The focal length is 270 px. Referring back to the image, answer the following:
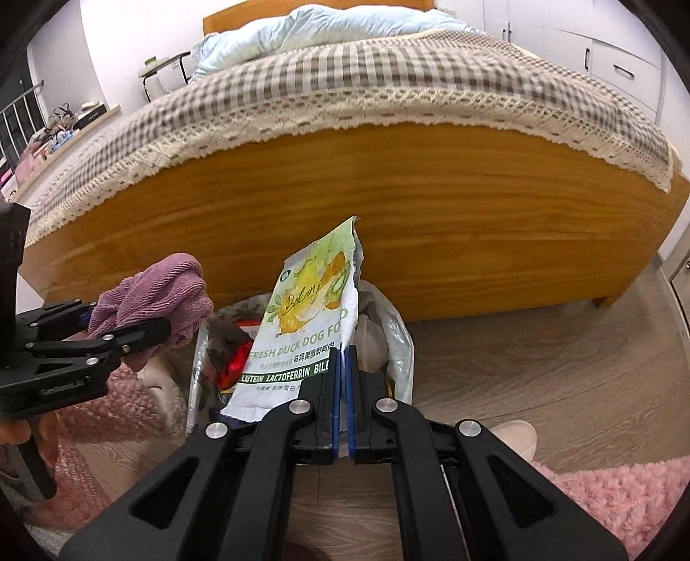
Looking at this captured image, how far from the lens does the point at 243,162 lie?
21.1 cm

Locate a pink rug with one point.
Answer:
(612, 496)

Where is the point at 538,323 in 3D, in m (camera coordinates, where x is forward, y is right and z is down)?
(0.462, 0.428, 0.083)

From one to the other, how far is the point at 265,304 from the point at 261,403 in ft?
0.697

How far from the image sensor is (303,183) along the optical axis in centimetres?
23.2

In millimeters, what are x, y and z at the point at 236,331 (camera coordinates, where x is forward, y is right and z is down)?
(373, -160, 69)

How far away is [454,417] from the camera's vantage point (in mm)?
394

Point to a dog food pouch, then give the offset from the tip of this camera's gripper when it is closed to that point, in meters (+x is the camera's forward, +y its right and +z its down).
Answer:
(310, 336), offset (0.038, -0.022, -0.004)

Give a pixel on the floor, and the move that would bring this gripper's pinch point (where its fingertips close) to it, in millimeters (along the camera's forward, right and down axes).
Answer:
[539, 358], offset (289, 398, 111)

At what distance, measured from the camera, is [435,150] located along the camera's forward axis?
0.648 feet

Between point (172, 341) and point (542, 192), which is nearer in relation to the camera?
point (172, 341)

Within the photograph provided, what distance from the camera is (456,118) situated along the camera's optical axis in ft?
0.550

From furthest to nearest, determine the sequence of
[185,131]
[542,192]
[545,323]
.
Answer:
[545,323] → [542,192] → [185,131]

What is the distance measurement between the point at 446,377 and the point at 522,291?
0.204 meters

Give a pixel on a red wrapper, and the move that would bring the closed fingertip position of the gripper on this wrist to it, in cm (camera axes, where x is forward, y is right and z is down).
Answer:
(233, 362), offset (21.5, -15.7, 7.2)

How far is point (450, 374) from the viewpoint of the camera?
441mm

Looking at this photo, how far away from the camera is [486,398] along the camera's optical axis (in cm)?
40.1

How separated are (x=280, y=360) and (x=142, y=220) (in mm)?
260

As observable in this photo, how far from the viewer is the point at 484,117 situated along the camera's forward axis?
162 mm

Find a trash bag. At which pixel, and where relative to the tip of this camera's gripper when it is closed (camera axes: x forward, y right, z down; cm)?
[401,344], offset (14.9, 6.2, 2.7)

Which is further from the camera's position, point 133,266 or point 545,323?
point 545,323

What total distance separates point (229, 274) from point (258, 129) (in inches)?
8.41

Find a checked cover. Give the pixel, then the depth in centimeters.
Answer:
[345, 81], 16.0 centimeters
